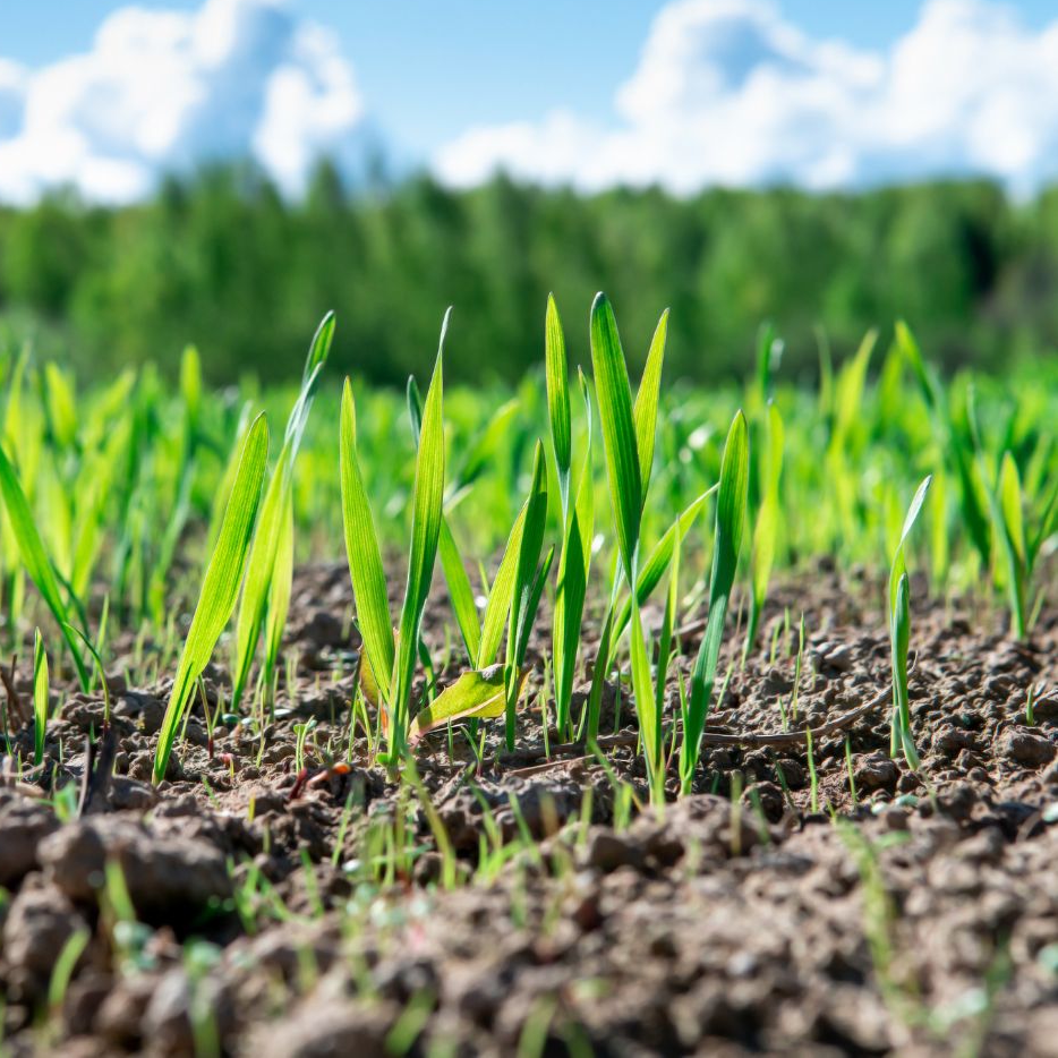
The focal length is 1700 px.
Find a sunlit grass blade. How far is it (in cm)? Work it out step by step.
Location: (420, 543)
Endpoints: (394, 759), (448, 313)
Apparent span = √((448 - 394)² + (759 - 313)²) = 449 px
Physical span ≈ 11.5 cm
Depth = focal length · physical span / apparent span = 1700 · 11.5 / 449 = 43.5 cm
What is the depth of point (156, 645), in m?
0.628
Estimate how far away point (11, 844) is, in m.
0.377
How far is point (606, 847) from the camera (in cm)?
38.2
